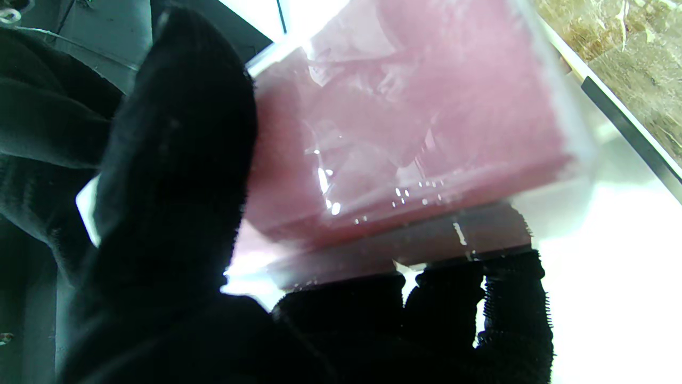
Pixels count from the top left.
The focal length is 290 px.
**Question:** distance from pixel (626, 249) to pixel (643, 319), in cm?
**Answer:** Approximately 9.7 cm.

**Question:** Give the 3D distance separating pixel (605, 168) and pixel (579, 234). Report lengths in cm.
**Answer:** Approximately 11.3 cm.

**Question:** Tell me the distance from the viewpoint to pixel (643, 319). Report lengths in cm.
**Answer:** Approximately 39.3 cm.

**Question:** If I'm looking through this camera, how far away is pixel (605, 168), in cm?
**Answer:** Approximately 45.9 cm.

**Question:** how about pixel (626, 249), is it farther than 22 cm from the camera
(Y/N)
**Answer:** Y.

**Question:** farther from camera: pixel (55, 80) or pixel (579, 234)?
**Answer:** Pixel (579, 234).

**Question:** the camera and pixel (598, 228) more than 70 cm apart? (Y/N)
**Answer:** N.

